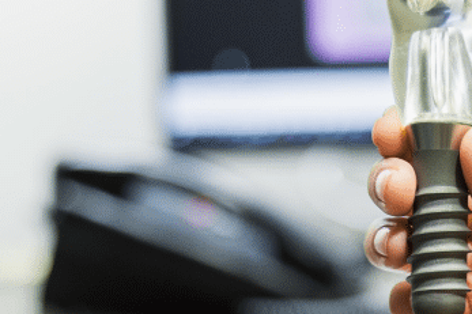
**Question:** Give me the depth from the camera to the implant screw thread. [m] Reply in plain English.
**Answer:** Somewhere near 0.645 metres.

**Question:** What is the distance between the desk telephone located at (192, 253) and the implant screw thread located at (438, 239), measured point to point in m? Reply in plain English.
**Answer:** Around 0.644 metres, point to point.

